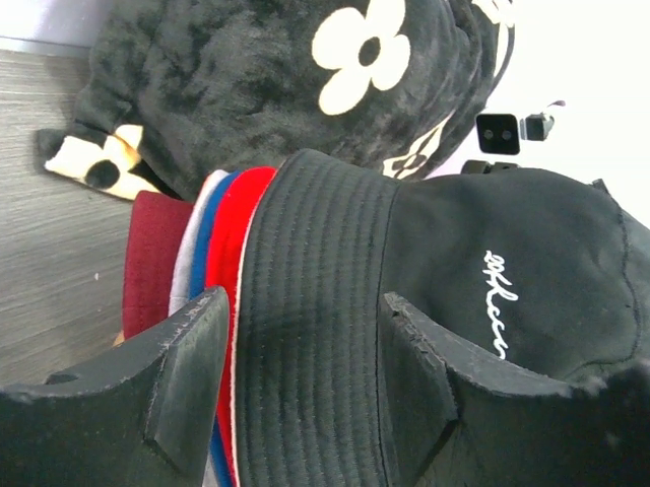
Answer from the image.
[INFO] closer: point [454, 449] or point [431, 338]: point [454, 449]
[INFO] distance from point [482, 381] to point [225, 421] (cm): 10.6
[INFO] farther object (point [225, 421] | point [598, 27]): point [598, 27]
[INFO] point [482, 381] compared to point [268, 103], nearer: point [482, 381]
